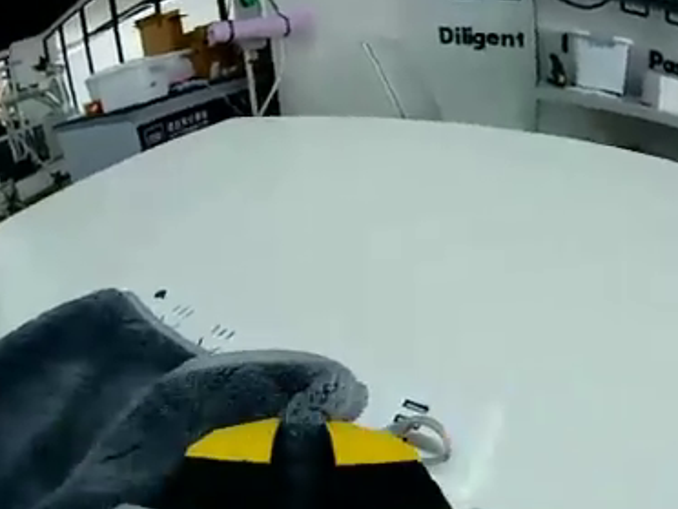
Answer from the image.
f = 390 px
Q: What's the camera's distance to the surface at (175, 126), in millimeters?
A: About 1815 mm.
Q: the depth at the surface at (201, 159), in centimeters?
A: Roughly 59.1 cm from the viewpoint.
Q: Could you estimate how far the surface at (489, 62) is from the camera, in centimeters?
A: The camera is 173.2 cm from the surface at (489, 62).
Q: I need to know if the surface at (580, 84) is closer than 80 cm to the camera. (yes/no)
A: No.
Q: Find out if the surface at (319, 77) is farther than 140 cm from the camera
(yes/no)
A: Yes.
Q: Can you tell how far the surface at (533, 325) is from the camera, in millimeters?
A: 209 mm.
